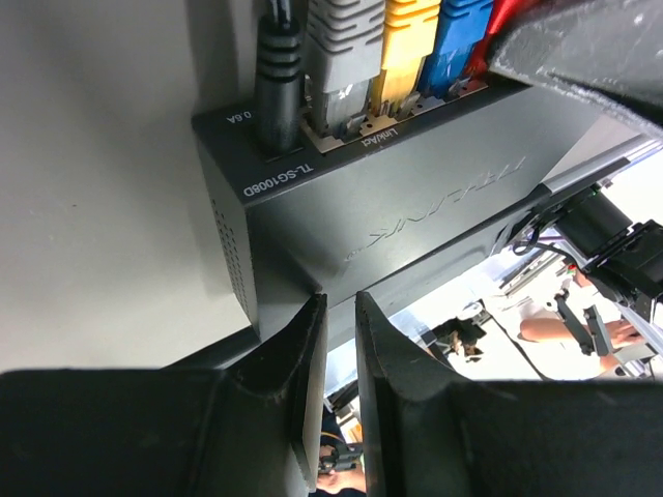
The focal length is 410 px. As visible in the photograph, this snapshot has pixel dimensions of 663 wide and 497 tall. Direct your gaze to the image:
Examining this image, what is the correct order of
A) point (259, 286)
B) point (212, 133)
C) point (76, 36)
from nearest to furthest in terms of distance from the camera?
point (76, 36)
point (212, 133)
point (259, 286)

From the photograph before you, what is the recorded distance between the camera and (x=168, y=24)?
0.216 feet

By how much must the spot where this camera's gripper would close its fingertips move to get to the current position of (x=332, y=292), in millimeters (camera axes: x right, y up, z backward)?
(-3, 3, -4)

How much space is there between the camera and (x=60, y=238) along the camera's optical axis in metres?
0.091

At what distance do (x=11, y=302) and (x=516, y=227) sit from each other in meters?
0.421

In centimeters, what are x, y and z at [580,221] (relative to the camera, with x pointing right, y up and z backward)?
(26.9, 3.1, -44.2)

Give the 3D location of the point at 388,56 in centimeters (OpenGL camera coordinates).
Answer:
(1.0, 3.8, -7.8)

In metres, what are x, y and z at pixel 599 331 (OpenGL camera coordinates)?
(0.841, -0.265, -1.282)

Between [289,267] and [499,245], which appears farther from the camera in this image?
[499,245]

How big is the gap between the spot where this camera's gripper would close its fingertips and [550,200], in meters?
0.340

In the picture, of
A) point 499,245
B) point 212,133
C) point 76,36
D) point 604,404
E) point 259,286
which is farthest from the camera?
point 499,245

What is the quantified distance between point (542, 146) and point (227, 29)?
0.128 meters

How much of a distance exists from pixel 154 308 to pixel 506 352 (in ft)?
6.167

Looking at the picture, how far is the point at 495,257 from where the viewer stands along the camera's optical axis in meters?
0.533

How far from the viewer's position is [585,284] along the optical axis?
1.394 meters

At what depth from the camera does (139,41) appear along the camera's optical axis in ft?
0.216

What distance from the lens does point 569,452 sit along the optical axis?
1.16 inches

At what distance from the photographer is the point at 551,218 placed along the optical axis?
17.20 inches

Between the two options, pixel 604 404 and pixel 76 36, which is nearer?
pixel 604 404

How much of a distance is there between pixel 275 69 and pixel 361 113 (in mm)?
26

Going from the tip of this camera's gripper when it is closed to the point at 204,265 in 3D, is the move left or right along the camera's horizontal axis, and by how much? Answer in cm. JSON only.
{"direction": "left", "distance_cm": 4.6}

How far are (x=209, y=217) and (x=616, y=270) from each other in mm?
440

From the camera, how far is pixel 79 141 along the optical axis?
74mm

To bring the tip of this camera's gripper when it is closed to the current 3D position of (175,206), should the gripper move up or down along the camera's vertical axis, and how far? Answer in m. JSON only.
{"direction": "up", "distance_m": 0.030}

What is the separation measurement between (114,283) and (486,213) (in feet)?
0.519

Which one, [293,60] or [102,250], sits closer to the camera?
[293,60]

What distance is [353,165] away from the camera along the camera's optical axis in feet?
0.284
